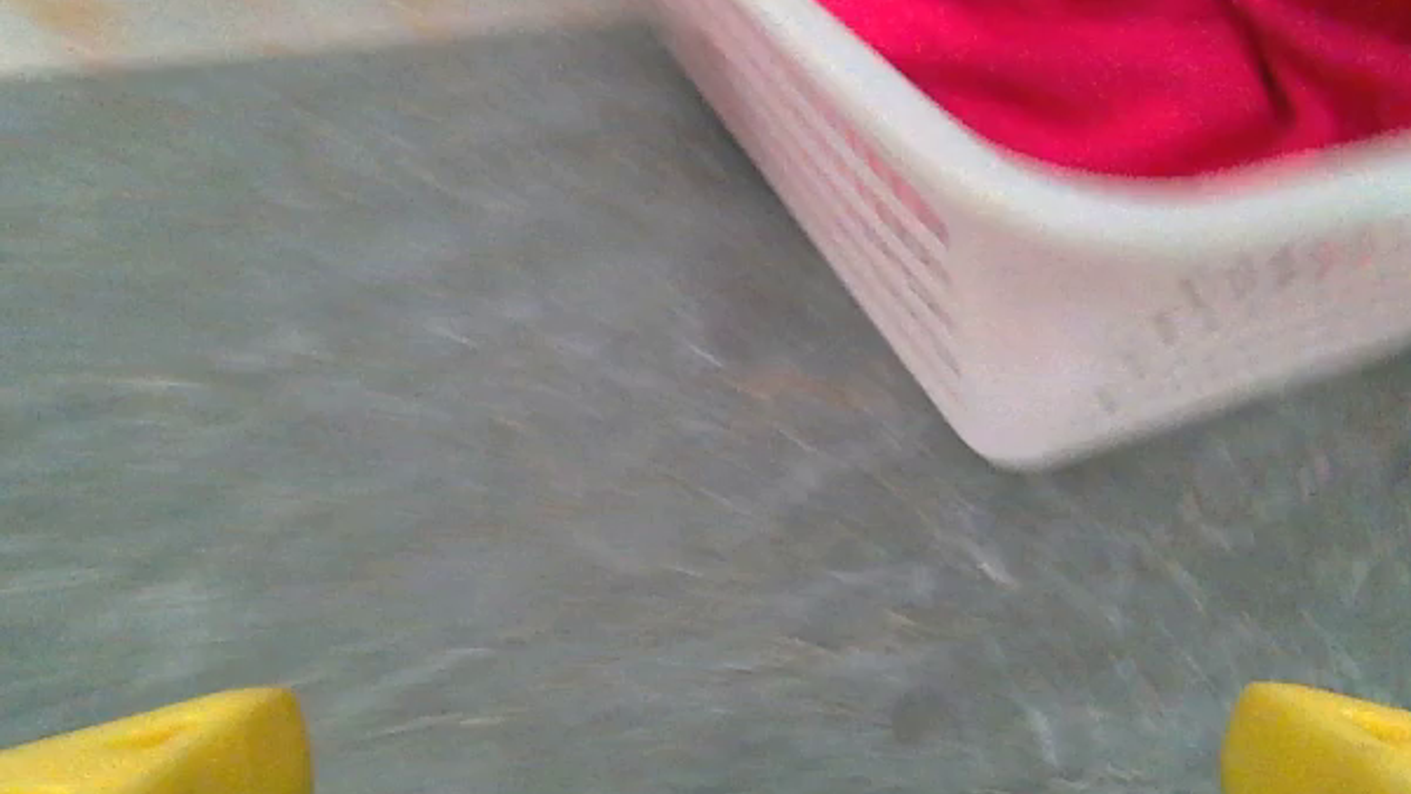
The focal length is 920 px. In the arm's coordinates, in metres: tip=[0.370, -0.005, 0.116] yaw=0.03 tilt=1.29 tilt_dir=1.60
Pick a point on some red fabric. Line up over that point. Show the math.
Red fabric: at (1118, 17)
Spot straight below the gripper: below the picture
Gap right in the picture: about 0.109 m
Gap up in the picture: about 0.236 m
Picture right, in the arm's axes = (cos(yaw), sin(yaw)) = (cos(0.03), sin(0.03)) = (1.000, 0.030)
Picture up, in the arm's axes = (-sin(yaw), cos(yaw)) = (-0.030, 1.000)
Move = gap right * picture right + gap up * picture up = 0.109 * (1.000, 0.030) + 0.236 * (-0.030, 1.000) = (0.102, 0.239) m
Target = tip + move = (0.370, -0.005) + (0.102, 0.239) = (0.472, 0.234) m
Distance to move = sqrt(0.102^2 + 0.239^2) = 0.260 m
Lined up before moving (within 0.02 m)? 0.260 >= 0.02, so no
